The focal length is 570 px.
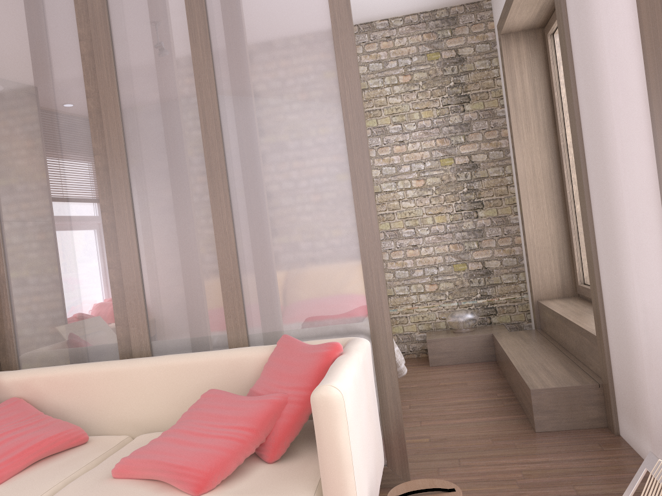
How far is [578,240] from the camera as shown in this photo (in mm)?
4606

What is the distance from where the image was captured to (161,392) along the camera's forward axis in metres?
2.60

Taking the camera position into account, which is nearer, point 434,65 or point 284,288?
point 284,288

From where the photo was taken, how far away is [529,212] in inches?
191

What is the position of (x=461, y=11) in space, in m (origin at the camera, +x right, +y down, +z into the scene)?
(1.21, -2.20, 5.33)

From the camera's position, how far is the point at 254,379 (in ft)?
8.29

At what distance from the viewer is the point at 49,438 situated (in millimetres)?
2357

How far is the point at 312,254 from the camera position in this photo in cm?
273

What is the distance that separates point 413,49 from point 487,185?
146 cm

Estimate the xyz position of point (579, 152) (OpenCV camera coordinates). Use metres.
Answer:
(1.29, -0.49, 2.97)

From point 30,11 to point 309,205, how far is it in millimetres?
1854

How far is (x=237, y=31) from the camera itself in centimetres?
277

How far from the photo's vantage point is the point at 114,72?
2919 mm

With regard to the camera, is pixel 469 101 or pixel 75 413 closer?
pixel 75 413

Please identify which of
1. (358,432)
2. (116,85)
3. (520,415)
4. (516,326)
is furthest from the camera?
(516,326)

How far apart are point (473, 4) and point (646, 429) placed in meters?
4.13

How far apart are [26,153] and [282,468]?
224 centimetres

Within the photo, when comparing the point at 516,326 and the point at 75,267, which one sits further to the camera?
the point at 516,326

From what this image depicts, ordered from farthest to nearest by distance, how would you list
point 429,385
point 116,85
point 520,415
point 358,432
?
point 429,385 > point 520,415 > point 116,85 > point 358,432

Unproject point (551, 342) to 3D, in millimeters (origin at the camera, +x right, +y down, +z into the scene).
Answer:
(1645, 706, 4273)

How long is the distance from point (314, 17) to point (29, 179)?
174cm

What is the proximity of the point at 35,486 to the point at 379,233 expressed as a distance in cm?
170

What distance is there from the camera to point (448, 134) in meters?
5.38
